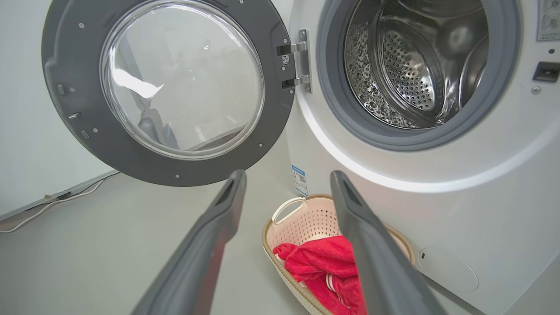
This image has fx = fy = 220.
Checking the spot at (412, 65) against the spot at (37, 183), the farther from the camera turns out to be the spot at (37, 183).
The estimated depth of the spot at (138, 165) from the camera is 413 mm.
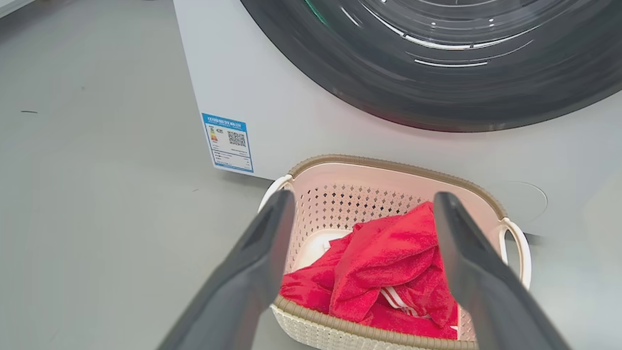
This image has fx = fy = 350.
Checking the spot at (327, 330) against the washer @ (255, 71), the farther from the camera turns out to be the washer @ (255, 71).
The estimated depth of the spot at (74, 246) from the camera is 465 mm.
